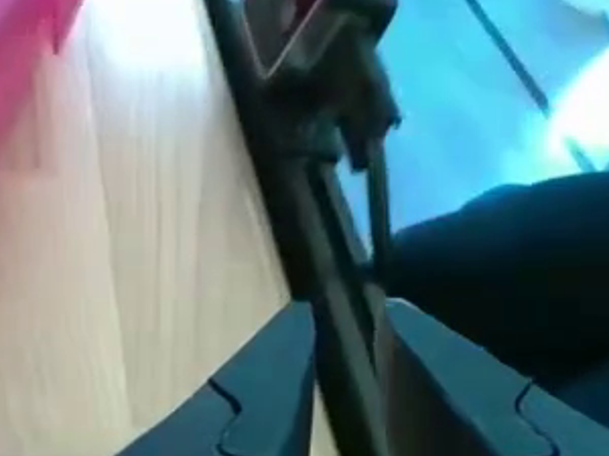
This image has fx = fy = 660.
Q: What's the distance from my viewpoint to the spot at 425,1 in cm?
A: roughly 220.8 cm
Q: How much distance lies between the spot at 94,223 and the spot at 183,163, point to point in cm?
A: roughly 4.0 cm
Q: camera to the spot at 201,116 distance pls
I need it in cm.
A: roughly 22.1 cm
Q: At what distance from the camera does the spot at 57,213 appear in cm?
A: roughly 17.1 cm
